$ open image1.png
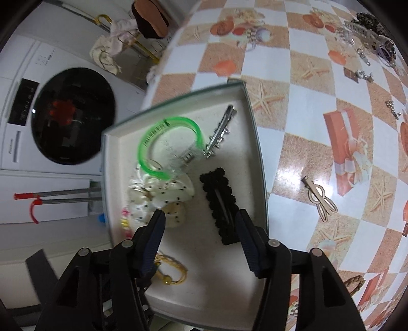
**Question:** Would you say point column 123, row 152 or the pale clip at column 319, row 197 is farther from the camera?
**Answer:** point column 123, row 152

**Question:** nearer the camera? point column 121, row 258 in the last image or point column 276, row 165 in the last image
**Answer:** point column 121, row 258 in the last image

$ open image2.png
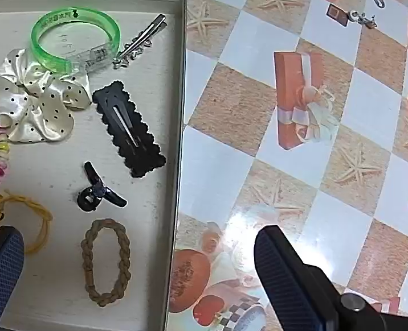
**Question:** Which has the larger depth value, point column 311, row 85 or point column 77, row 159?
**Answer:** point column 311, row 85

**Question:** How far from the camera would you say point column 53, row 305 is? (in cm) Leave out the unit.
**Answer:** 24.4

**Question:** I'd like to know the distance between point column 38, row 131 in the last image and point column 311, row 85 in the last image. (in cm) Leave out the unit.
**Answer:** 24.1

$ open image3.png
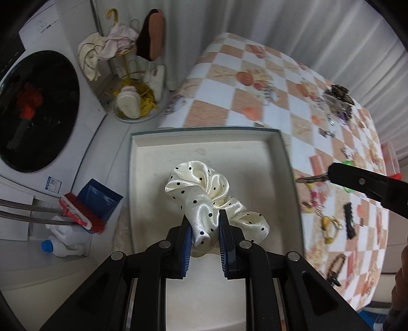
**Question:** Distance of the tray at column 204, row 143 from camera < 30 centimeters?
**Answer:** Yes

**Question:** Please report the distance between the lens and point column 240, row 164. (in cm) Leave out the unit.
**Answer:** 21.7

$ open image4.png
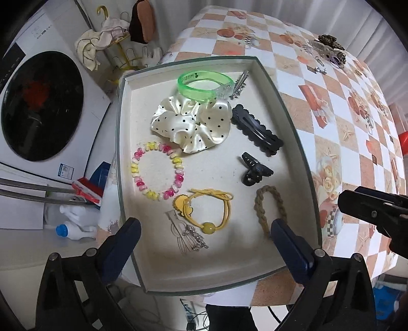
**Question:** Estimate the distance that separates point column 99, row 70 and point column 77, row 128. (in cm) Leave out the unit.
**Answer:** 57.8

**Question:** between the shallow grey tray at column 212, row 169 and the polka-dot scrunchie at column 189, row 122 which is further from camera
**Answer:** shallow grey tray

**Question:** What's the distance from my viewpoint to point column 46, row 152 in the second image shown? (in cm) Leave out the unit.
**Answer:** 26.2

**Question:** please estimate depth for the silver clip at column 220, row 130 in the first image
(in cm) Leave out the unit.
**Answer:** 16.2

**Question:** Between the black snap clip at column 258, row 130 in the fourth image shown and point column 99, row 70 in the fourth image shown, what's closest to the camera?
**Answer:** black snap clip at column 258, row 130 in the fourth image shown

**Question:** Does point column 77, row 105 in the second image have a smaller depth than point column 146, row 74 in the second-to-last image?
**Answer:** Yes

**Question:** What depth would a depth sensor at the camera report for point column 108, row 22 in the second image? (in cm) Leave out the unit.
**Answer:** 27.2

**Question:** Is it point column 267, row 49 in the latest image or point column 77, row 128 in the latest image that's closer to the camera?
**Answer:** point column 267, row 49 in the latest image

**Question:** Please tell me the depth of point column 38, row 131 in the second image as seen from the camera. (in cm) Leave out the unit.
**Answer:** 24.5

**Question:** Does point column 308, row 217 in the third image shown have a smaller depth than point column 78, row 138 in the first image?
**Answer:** Yes

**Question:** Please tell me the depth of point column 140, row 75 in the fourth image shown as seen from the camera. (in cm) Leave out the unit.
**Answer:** 18.6

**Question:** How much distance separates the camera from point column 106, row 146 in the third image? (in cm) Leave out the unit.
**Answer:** 77.3

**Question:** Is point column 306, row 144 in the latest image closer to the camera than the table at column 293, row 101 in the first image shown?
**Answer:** No

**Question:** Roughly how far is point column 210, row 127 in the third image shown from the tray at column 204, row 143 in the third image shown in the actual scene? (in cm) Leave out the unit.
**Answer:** 2.9

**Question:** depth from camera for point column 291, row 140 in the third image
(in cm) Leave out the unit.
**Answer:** 25.3

